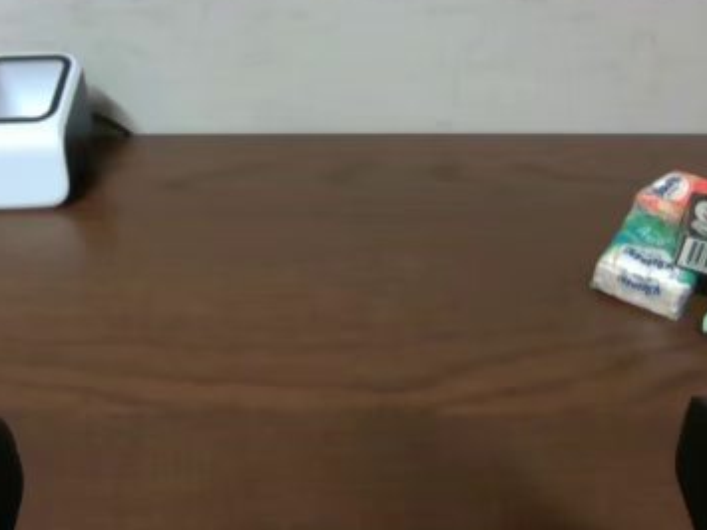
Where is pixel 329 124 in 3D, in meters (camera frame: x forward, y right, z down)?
(0.599, -0.023, -0.131)

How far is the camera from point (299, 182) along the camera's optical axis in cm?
52.5

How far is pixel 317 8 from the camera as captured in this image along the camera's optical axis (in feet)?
1.770

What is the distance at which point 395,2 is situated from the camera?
0.537 m

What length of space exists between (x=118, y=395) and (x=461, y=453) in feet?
0.566

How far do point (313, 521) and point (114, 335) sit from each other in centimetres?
16.6

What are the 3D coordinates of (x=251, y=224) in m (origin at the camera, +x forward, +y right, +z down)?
(0.470, -0.074, -0.030)

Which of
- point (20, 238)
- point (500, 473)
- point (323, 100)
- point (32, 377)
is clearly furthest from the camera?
point (323, 100)

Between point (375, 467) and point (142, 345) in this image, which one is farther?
point (142, 345)

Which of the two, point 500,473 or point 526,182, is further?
point 526,182

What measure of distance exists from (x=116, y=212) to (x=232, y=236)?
0.098m

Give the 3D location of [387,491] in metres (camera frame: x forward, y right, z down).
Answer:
(0.286, 0.014, 0.098)

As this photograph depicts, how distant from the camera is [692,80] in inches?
22.79

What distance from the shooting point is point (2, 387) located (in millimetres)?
332

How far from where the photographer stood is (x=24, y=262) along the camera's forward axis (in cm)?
42.7

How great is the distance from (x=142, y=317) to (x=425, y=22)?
0.346 meters

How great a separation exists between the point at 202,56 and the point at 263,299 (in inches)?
10.89

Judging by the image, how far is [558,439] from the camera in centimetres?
31.2

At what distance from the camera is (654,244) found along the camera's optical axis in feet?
1.299

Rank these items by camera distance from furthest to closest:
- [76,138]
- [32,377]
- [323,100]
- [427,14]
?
[323,100] → [427,14] → [76,138] → [32,377]

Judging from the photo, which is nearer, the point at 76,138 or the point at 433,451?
the point at 433,451

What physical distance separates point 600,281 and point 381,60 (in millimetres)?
282

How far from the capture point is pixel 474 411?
1.067 ft
